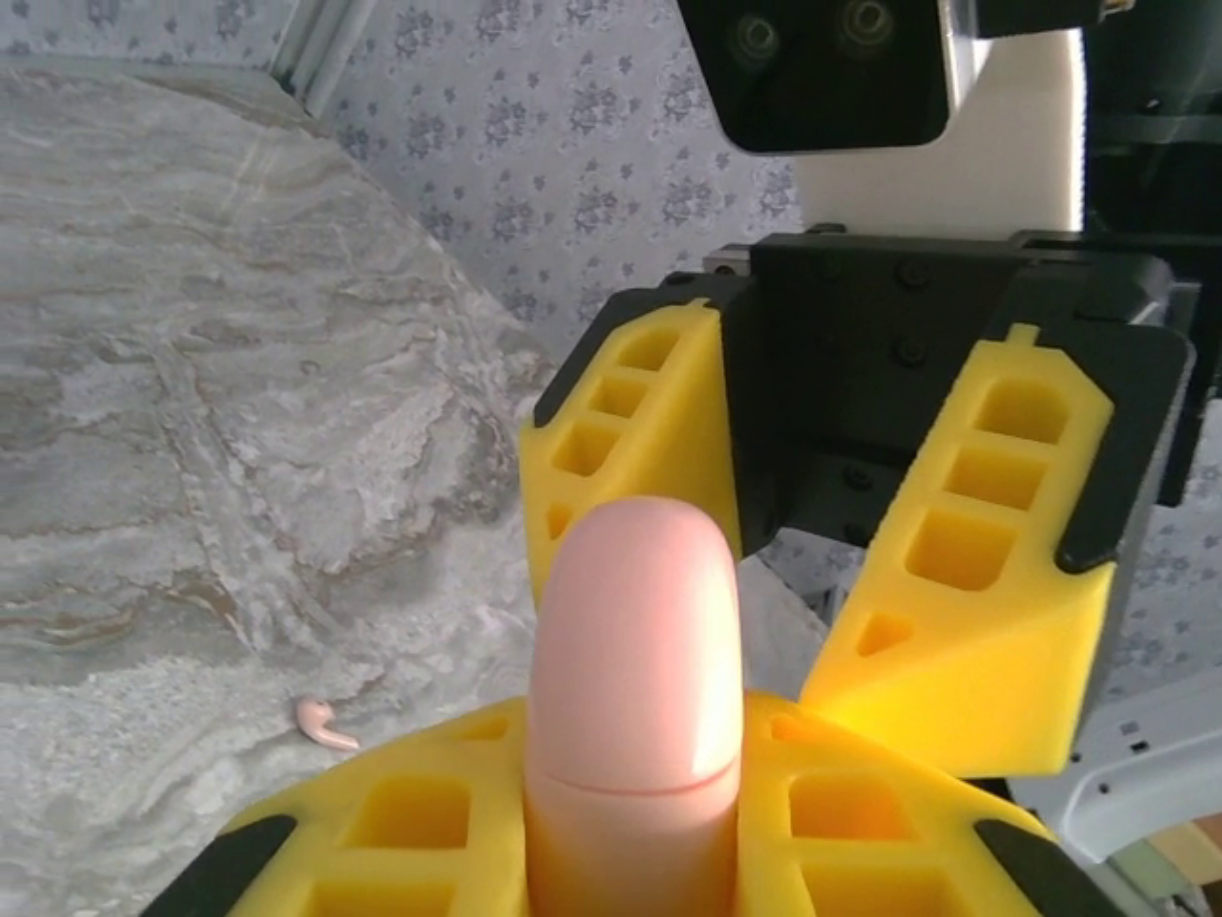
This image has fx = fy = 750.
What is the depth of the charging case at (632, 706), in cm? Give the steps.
Physical size ≈ 1.9 cm
Opposite edges: (527, 706), (741, 706)
Size in pixels = 741 - 527 = 214 px
Depth = focal length * physical size / size in pixels = 750 * 1.9 / 214 = 6.7 cm
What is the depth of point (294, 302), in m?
0.50
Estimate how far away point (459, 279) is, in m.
0.66
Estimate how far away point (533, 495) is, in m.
0.12
